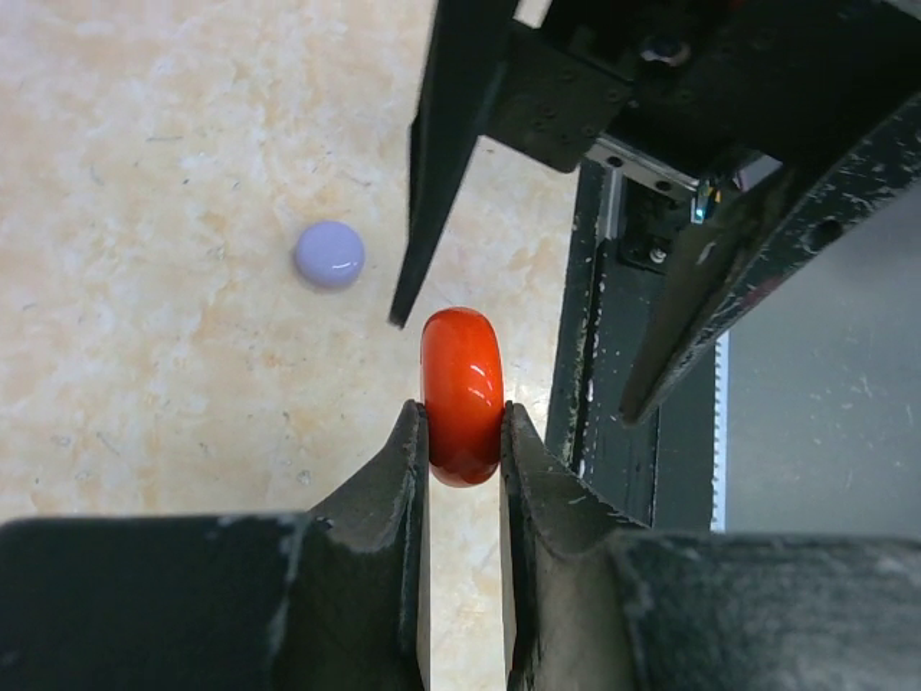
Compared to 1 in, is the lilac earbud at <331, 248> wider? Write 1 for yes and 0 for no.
1
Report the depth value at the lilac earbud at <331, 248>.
Estimated at 15.9 in.
